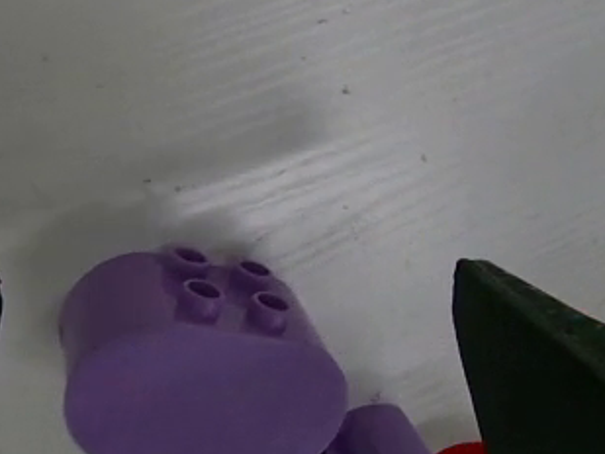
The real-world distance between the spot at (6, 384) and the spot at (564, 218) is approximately 6.0in.
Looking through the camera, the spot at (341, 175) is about 7.4in away.
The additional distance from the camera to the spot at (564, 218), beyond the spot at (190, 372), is 2.2in.
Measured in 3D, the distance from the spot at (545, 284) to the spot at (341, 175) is 2.9in.
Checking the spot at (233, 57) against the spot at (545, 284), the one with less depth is the spot at (233, 57).
